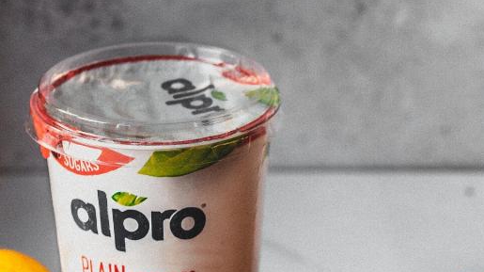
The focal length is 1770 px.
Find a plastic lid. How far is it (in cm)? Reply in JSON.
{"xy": [151, 96], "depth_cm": 70.3}
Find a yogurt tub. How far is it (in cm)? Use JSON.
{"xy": [159, 224], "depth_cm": 68.3}
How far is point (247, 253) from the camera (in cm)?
71.8
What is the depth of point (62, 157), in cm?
68.3
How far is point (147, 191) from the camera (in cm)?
67.6
